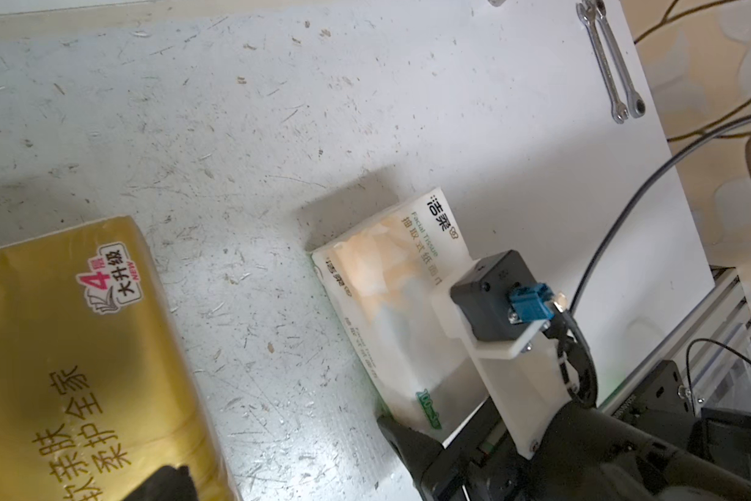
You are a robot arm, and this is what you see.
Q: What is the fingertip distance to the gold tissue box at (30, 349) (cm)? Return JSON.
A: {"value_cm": 14.2}
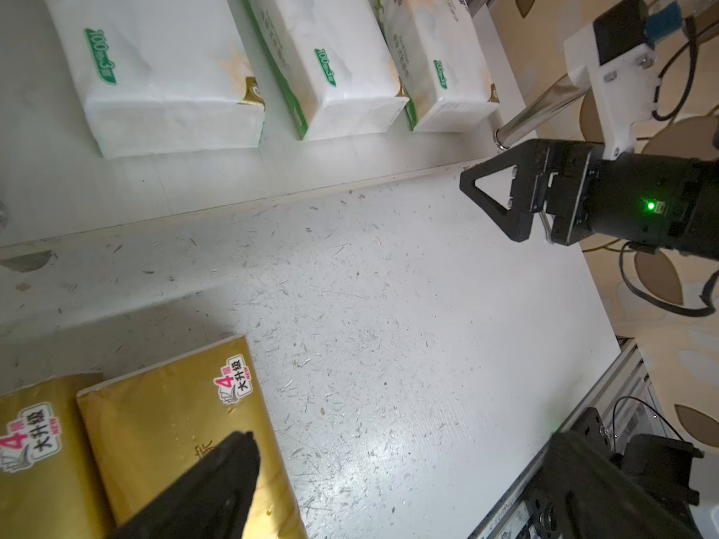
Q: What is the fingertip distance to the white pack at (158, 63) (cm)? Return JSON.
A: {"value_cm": 21.3}
